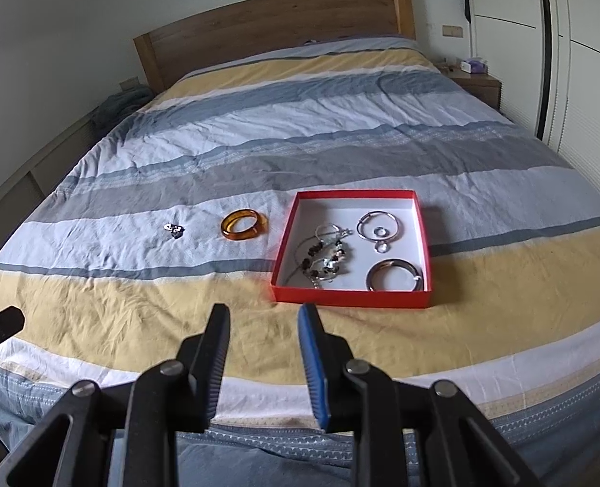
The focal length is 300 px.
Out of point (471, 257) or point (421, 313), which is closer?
point (421, 313)

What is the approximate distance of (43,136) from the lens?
3.939ft

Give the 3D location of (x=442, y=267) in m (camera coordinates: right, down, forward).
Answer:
(0.207, 0.035, 0.395)

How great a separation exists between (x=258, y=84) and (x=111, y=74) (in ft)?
4.402

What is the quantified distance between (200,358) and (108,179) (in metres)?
0.954

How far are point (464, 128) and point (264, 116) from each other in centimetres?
63.8

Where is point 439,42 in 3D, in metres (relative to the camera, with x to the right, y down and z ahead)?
(1.026, -1.366, 1.552)

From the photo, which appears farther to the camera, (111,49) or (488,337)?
(111,49)

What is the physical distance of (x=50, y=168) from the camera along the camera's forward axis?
128.8 centimetres

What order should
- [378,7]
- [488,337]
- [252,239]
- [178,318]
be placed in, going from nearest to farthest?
[488,337], [178,318], [252,239], [378,7]

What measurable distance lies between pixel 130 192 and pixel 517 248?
0.887 m

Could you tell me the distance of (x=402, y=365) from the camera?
0.304 metres

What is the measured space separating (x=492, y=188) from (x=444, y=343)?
35.5cm

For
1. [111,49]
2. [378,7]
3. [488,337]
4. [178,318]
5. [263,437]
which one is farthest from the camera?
[111,49]

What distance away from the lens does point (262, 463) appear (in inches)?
8.54

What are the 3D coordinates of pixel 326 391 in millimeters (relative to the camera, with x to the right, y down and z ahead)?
(8, 41, 75)

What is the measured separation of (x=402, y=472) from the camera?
0.046 m

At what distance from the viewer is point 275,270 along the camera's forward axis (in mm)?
400

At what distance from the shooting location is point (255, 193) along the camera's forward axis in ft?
1.923

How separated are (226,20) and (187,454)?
6.734ft

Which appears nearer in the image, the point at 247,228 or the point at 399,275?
the point at 399,275

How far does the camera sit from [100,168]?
2.930 feet

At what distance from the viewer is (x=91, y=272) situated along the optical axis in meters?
0.485
